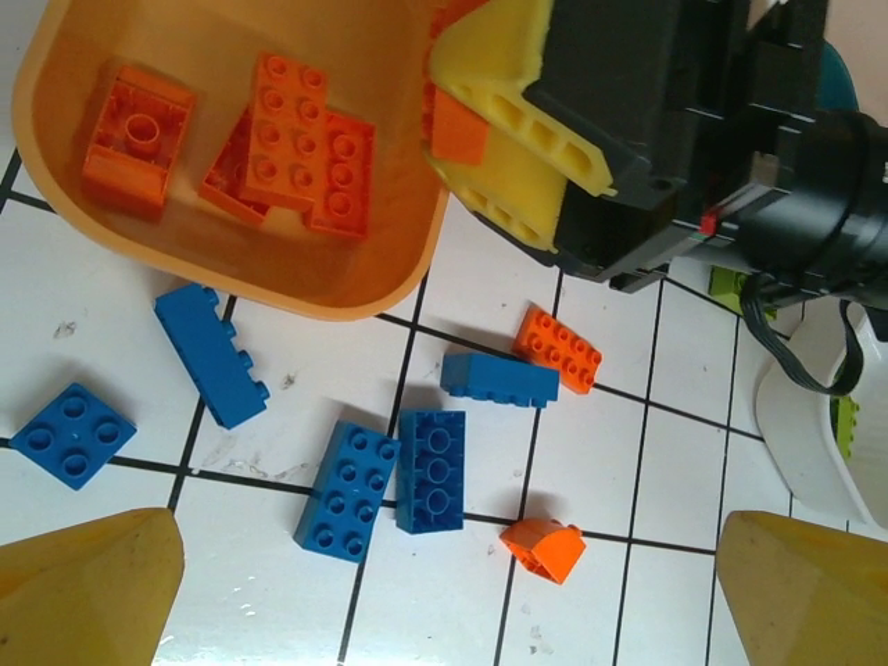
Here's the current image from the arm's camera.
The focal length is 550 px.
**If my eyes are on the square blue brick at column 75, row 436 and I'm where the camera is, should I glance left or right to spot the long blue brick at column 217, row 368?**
Right

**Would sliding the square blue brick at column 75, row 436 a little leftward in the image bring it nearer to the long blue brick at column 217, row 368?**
No

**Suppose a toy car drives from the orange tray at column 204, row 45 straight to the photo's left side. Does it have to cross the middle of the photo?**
No

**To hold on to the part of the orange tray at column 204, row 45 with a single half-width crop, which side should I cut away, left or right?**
Right

